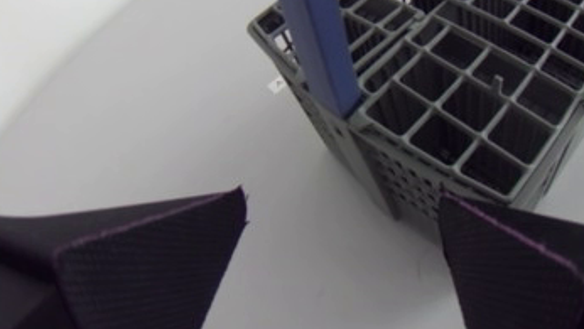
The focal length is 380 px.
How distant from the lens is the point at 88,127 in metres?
0.414

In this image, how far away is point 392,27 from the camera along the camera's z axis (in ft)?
0.495

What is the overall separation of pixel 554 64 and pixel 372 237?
0.151 m

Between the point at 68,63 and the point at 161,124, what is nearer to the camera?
the point at 161,124

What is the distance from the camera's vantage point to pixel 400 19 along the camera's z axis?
15.2 centimetres

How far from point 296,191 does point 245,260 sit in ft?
0.198

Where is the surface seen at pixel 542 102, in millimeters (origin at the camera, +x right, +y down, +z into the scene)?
(87, -20, 111)

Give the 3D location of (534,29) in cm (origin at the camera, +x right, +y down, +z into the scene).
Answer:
(9.7, -5.3, 12.5)

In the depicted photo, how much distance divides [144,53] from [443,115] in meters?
0.418

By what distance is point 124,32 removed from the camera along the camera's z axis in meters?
0.496

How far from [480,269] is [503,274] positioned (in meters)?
0.012

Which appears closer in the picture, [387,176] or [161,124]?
[387,176]

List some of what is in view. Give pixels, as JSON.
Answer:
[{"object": "basket", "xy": [498, 78]}]

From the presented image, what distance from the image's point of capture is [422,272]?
20.9 cm

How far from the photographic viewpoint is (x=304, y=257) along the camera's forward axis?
242 millimetres

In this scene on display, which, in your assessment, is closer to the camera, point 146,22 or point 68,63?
point 146,22

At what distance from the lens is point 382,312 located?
0.208m

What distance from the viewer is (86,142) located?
400 mm
